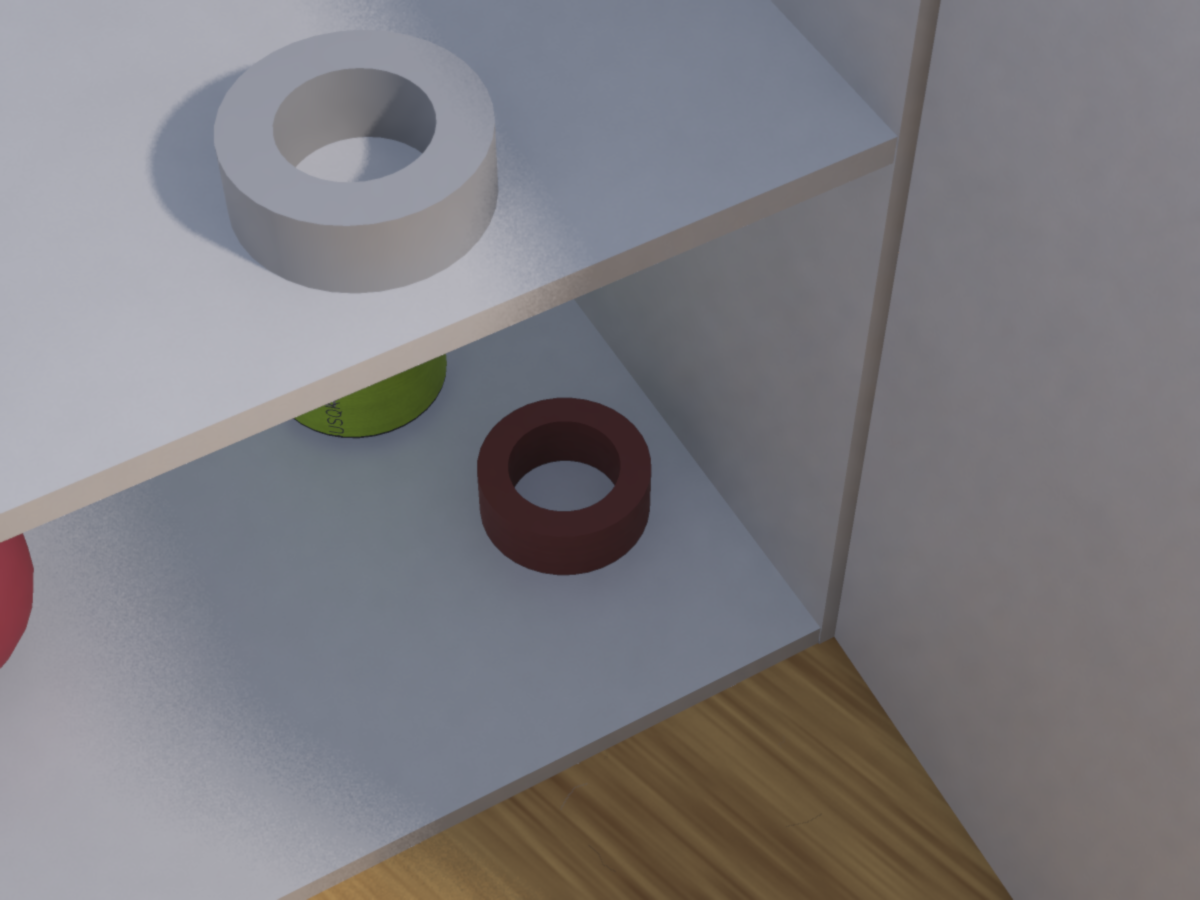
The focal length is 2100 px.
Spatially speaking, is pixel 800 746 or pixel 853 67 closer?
pixel 853 67

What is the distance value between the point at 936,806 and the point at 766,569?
83 millimetres

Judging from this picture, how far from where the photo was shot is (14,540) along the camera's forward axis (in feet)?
1.801

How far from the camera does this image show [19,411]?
1.286 ft

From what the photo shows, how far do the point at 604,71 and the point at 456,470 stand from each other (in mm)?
196

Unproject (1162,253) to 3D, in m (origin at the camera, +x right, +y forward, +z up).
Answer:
(0.099, 0.370, 0.035)

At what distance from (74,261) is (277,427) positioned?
0.216m

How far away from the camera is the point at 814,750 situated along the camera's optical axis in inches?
22.49

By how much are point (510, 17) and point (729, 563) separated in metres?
0.197

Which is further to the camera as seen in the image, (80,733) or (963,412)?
(80,733)

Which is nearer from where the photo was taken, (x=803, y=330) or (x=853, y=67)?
(x=853, y=67)

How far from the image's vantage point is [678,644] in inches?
22.94

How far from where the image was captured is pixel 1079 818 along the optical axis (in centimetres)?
48.7

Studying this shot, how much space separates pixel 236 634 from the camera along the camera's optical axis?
0.585 metres

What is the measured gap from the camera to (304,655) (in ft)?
1.904

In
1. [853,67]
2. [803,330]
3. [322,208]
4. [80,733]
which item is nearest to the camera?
[322,208]

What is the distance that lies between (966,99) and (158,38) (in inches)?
6.84

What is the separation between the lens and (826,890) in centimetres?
54.6

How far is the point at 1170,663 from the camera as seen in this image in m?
0.422

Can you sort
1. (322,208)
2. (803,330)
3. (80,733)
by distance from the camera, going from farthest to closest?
(80,733), (803,330), (322,208)

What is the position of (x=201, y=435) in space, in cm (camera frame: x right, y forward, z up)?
(-7.4, 39.1, 0.3)

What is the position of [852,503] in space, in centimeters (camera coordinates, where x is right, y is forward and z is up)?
(6.5, 54.2, -1.4)

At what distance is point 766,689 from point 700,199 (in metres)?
0.198
